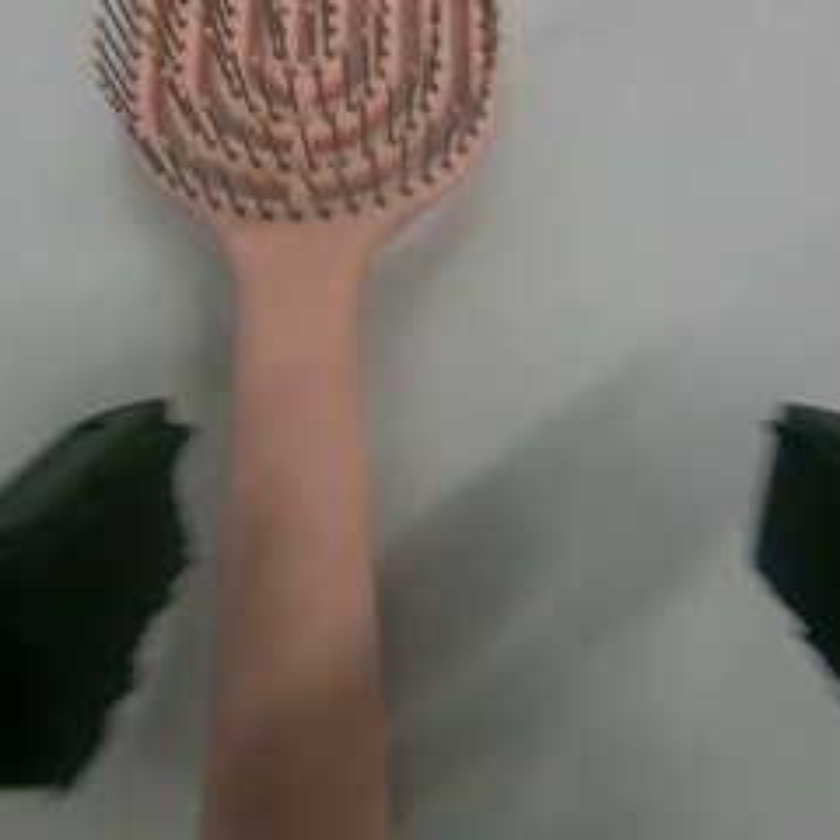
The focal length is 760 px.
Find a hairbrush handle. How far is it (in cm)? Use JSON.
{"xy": [299, 743], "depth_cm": 9.1}
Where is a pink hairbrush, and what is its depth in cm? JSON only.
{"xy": [309, 110], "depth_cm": 13.6}
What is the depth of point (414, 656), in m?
0.142
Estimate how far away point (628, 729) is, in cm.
14.0
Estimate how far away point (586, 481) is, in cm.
14.5
